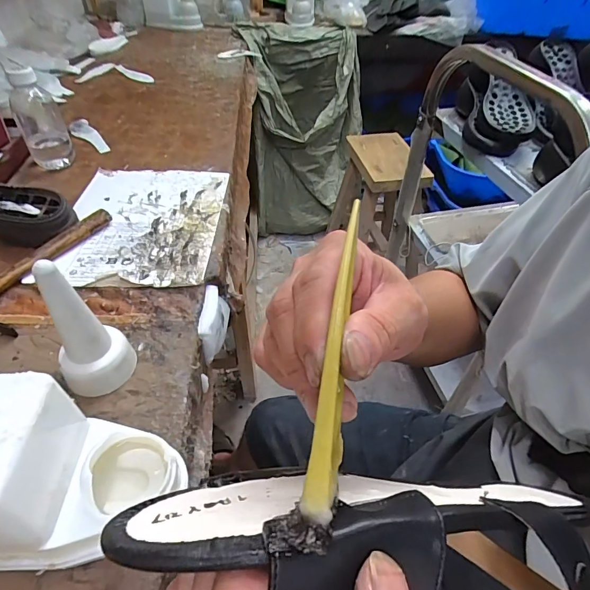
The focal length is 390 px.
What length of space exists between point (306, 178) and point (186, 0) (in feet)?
2.67

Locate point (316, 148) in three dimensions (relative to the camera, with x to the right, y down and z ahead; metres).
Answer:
(0.078, -0.536, 1.441)

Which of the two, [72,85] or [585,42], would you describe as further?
[585,42]

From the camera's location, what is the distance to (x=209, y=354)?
0.51 metres

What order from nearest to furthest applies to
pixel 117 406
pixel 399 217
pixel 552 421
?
pixel 552 421 → pixel 117 406 → pixel 399 217

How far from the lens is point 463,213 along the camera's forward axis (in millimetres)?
1035

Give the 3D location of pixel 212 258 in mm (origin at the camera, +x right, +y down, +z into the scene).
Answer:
(-115, -52, 553)

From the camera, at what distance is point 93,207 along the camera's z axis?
2.121 feet

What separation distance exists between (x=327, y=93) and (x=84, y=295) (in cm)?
122.4

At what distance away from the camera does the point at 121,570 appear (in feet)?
1.00

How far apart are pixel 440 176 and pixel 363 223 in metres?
0.32

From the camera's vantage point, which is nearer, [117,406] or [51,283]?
[51,283]

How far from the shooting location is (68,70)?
1.10 metres

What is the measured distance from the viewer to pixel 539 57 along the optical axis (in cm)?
76.5

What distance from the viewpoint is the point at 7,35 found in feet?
3.49

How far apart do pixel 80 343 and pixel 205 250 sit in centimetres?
22.7

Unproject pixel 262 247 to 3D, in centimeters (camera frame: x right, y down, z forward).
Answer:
(-13.2, -19.3, 160.5)

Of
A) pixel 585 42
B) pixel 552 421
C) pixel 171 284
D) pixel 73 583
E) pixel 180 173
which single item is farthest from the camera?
pixel 585 42

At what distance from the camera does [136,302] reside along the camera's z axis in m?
0.50

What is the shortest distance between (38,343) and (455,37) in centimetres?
150.2

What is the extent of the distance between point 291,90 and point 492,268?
1.36 metres

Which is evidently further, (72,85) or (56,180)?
(72,85)

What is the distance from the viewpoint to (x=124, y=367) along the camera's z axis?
0.41 m
